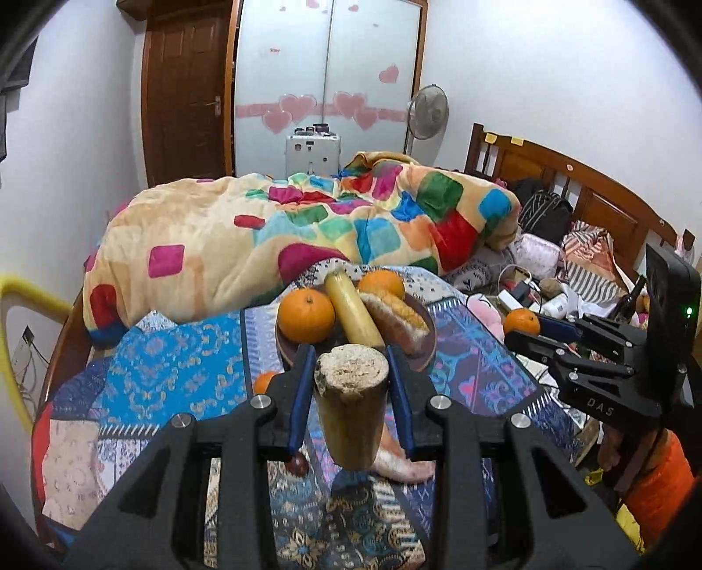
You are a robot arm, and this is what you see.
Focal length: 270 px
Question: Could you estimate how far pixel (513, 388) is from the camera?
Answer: 0.270 metres

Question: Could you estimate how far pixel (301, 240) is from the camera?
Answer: 0.547 metres

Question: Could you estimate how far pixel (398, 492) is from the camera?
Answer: 0.176 metres

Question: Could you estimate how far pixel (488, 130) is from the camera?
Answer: 1.357 metres

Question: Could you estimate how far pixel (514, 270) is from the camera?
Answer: 0.879 metres

